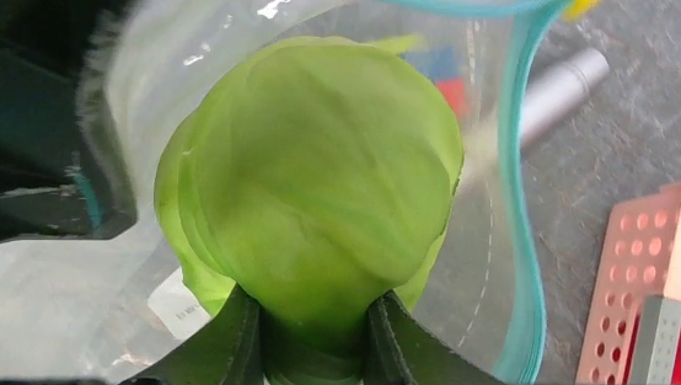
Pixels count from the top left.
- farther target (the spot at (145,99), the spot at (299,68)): the spot at (145,99)
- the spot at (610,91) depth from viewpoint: 0.34 metres
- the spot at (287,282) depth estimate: 0.11 metres
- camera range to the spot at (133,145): 0.31 metres
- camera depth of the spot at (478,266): 0.32 metres
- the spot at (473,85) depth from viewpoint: 0.32 metres
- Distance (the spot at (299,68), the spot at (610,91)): 0.29 metres
